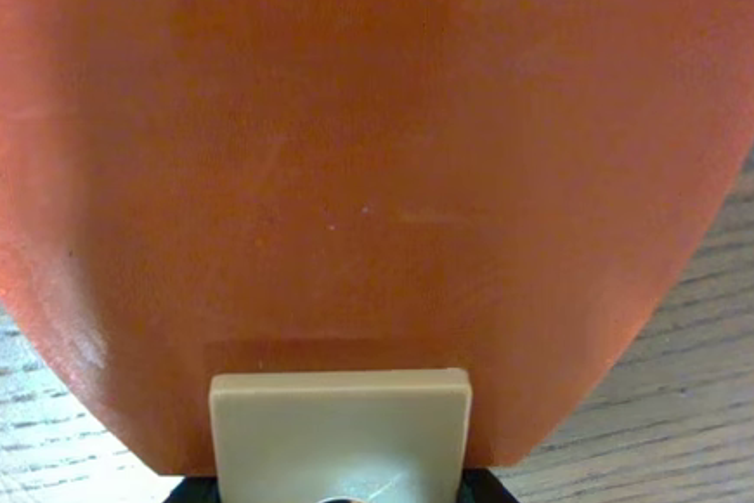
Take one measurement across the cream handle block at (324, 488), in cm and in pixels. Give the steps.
Real span ≈ 3.3 cm
Edge pixels: (221, 491), (458, 486)
Span in the image = √((458 − 221)² + (491 − 486)²) = 237 px
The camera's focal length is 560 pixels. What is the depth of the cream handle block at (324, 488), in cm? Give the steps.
Distance = focal length × real span / span in the image = 560 × 3.3 / 237 = 7.8 cm
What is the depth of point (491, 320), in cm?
7.5
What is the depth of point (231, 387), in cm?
7.2
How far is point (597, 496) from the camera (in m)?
0.103
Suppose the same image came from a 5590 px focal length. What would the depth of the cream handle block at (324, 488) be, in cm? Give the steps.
Distance = focal length × real span / span in the image = 5590 × 3.3 / 237 = 77.8 cm
